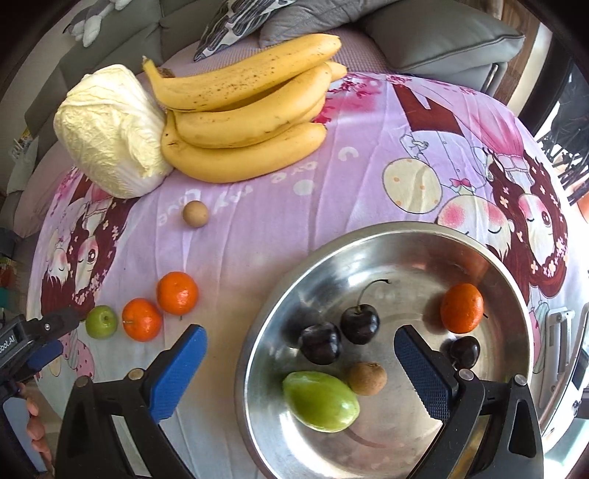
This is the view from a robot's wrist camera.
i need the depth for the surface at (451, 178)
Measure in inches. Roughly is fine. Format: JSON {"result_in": 7}
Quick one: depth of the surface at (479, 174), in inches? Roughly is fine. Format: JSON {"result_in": 7}
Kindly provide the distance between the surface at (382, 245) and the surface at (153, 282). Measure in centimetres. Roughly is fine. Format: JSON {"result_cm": 21}
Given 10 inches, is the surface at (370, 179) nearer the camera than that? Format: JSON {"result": true}
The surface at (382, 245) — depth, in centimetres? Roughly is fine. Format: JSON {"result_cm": 15}
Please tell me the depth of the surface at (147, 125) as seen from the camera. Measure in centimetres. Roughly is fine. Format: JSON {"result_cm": 15}
